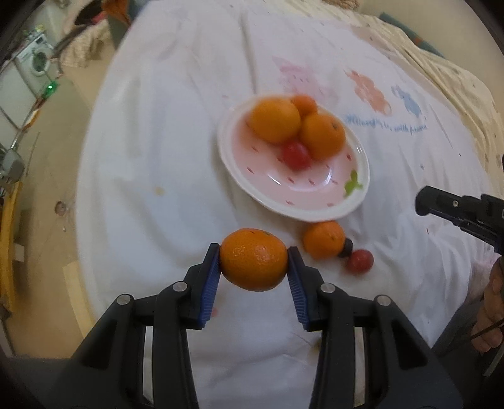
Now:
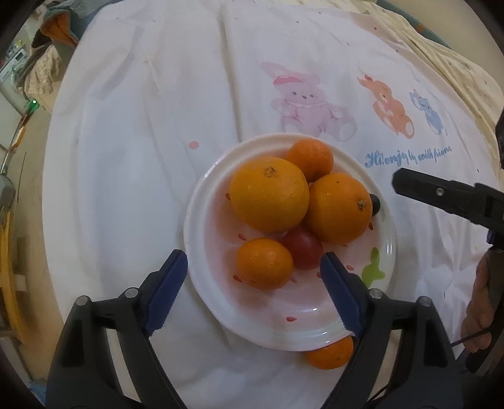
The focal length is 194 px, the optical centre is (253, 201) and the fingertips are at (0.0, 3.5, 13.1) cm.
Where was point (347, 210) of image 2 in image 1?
[326, 130]
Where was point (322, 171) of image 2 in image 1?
[310, 111]
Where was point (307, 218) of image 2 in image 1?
[300, 135]
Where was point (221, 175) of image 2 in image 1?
[243, 110]
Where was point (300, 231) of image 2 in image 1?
[295, 142]
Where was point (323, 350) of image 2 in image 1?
[320, 226]
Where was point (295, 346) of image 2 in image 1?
[294, 215]
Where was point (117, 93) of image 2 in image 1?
[167, 62]
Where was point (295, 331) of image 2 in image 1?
[293, 208]
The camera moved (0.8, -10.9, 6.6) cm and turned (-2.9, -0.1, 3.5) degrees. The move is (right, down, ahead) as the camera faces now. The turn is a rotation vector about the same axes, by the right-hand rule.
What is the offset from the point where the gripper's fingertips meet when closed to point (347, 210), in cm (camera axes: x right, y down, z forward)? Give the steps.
In image 1: (326, 130)
Lens distortion: too large to triangulate
Depth by eye ~ 13.5 cm
Right of the camera ~ 7.2 cm
Down from the camera ~ 0.7 cm
Offset = (right, down, depth) - fingertips = (7.2, 0.7, 13.5) - (0.0, 3.5, 13.1) = (7.2, -2.8, 0.4) cm
Between the fingers? no
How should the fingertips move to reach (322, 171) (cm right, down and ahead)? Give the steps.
In image 1: (310, 111)
Lens distortion: too large to triangulate
Depth by eye ~ 16.1 cm
Right of the camera ~ 6.0 cm
Down from the camera ~ -2.7 cm
Offset = (right, down, depth) - fingertips = (6.0, -2.7, 16.1) - (0.0, 3.5, 13.1) = (6.0, -6.2, 3.0) cm
Between the fingers? no
